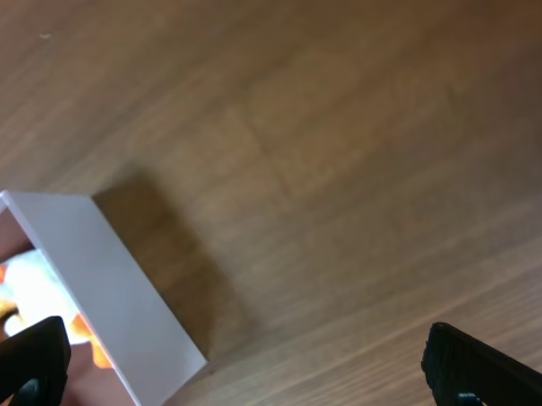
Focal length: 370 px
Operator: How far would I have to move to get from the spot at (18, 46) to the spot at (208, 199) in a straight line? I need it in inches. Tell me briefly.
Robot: As the crow flies, the spot at (18, 46) to the spot at (208, 199) is 10.7 in.
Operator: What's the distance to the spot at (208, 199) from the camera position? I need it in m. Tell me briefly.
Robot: The camera sees the spot at (208, 199) at a depth of 0.314 m.
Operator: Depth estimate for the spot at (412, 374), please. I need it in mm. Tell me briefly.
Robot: From the lens, the spot at (412, 374) is about 272 mm away.
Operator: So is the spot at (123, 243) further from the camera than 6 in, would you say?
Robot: Yes
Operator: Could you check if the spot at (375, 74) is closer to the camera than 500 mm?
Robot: Yes
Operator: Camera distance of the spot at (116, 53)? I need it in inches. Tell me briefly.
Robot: The spot at (116, 53) lies at roughly 13.4 in from the camera.
